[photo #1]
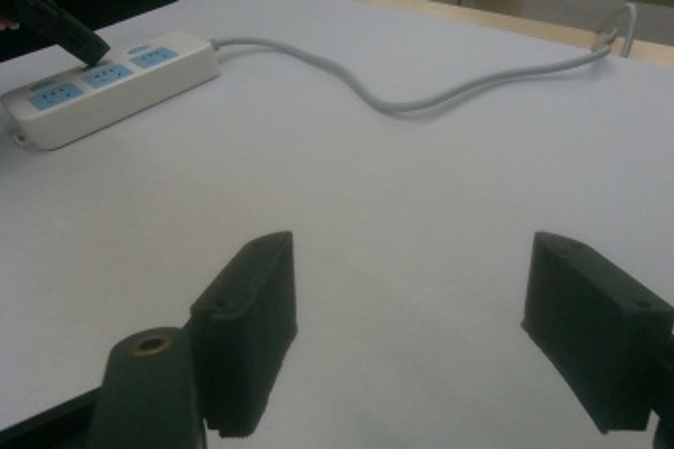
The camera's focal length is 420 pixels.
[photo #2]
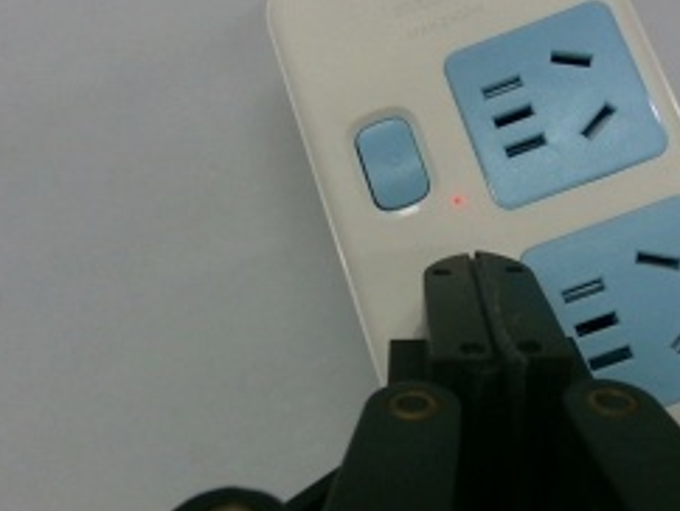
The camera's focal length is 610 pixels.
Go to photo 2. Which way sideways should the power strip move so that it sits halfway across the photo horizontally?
left

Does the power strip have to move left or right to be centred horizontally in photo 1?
right

